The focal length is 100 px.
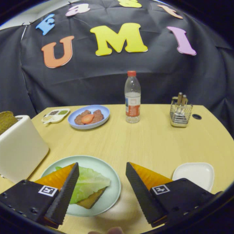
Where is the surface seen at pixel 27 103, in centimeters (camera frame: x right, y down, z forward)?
(-85.5, -15.9, 72.4)

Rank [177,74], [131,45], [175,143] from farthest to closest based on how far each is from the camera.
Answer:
[177,74] > [131,45] > [175,143]

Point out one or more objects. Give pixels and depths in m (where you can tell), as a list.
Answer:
- small divided dish (56, 115): 0.559 m
- plastic water bottle (132, 97)
- wire cutlery holder (181, 111)
- white toaster (17, 149): 0.168 m
- leafy greens (91, 183): 0.179 m
- small white tray (195, 174)

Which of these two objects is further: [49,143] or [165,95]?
[165,95]

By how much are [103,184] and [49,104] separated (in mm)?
945

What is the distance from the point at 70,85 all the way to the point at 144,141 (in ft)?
2.359

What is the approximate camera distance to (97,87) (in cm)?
73.0

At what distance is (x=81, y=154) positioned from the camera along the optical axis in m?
0.303

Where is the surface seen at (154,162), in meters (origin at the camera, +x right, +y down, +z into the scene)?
(0.107, 0.142, 0.250)

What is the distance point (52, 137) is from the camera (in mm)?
395

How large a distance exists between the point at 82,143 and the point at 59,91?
0.646m

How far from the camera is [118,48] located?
57.0cm

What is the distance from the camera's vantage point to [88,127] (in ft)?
1.367

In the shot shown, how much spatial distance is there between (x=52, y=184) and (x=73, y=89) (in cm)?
81.0

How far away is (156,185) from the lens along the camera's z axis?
77mm

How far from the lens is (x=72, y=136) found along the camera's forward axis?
15.77 inches

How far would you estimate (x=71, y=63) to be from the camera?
2.119ft

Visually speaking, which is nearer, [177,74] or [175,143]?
[175,143]
